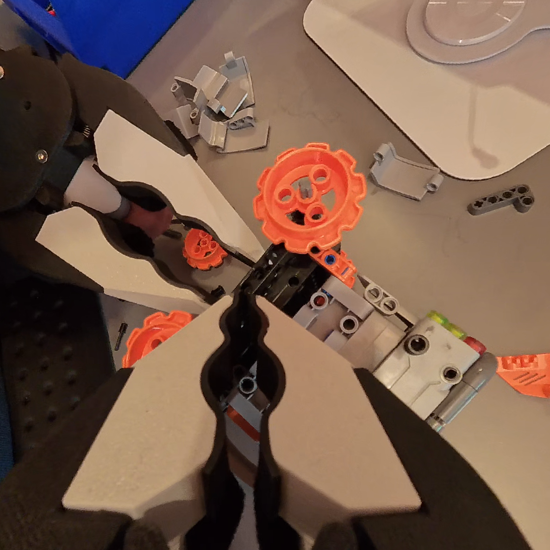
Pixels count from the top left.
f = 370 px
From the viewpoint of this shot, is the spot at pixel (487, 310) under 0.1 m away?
Nope.
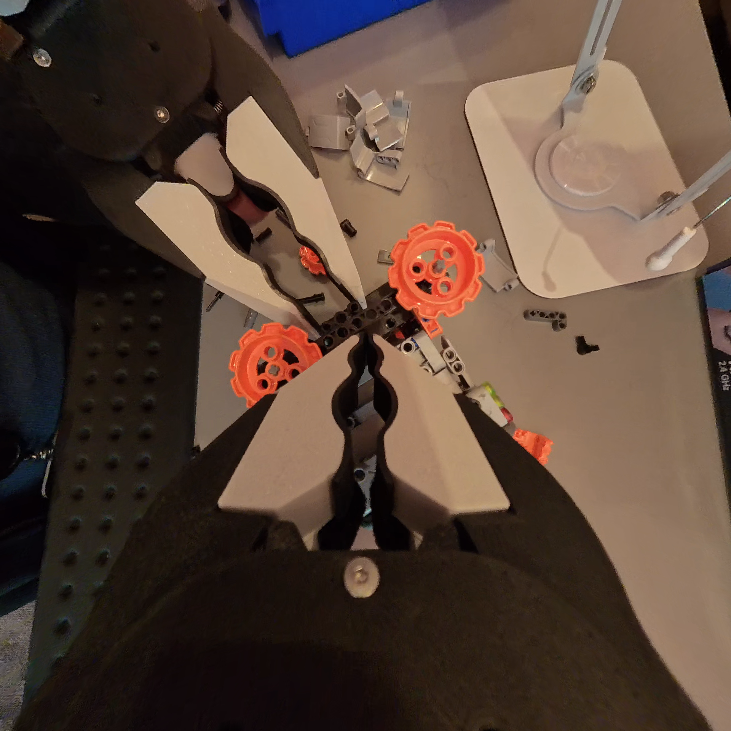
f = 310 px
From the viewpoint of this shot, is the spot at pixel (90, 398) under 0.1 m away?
Nope.
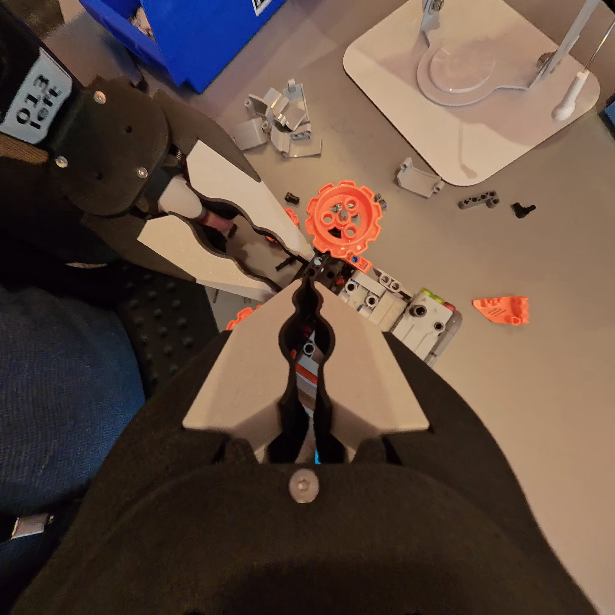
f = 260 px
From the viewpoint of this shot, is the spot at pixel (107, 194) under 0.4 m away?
Yep.
